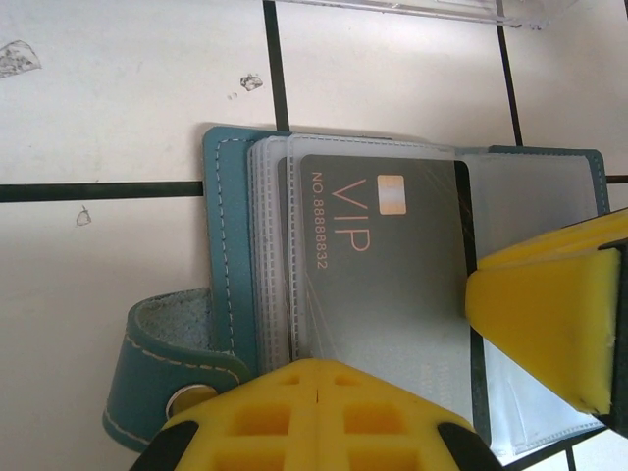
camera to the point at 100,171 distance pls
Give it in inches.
~4 inches
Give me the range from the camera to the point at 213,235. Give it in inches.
~4 inches
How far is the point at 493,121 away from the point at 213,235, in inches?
~5 inches
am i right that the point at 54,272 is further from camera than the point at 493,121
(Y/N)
N
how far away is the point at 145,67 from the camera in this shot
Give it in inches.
~4 inches
